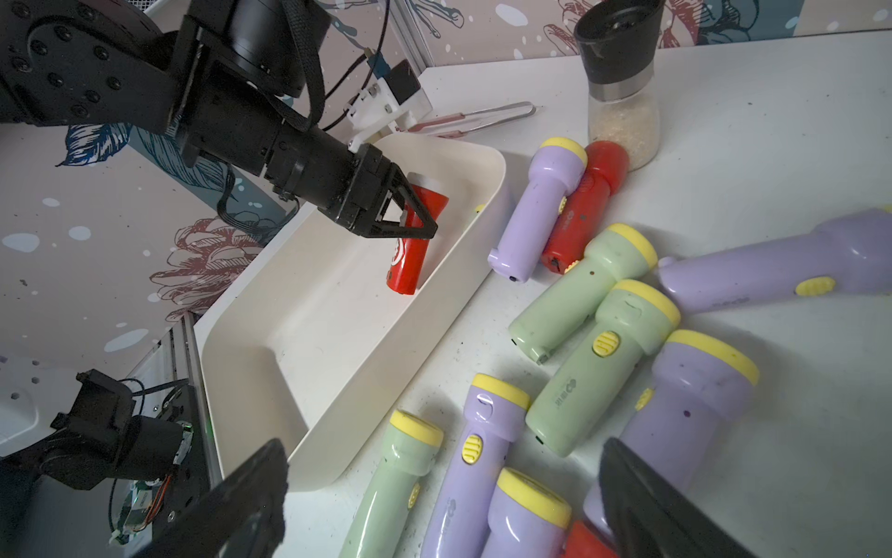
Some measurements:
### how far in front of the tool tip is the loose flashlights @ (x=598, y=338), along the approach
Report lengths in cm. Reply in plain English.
The axial distance from the jaws to the loose flashlights @ (x=598, y=338) is 11.2 centimetres.

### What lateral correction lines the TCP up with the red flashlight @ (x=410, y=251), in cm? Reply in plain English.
The horizontal offset in the image from the tool tip to the red flashlight @ (x=410, y=251) is 3.7 centimetres to the left.

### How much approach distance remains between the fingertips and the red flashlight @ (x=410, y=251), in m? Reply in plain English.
Along the gripper's pointing direction, the red flashlight @ (x=410, y=251) lies ahead of the fingertips by 0.245 metres.

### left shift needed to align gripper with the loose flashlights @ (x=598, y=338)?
no

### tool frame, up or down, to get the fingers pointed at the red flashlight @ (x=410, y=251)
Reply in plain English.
To aim directly at the red flashlight @ (x=410, y=251), the end effector must shift, in its own frame, down.

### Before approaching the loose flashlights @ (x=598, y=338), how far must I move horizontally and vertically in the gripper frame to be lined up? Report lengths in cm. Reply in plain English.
To line the gripper up with the loose flashlights @ (x=598, y=338) in its own frame, it should move 10.4 centimetres to the right and 4.3 centimetres down.

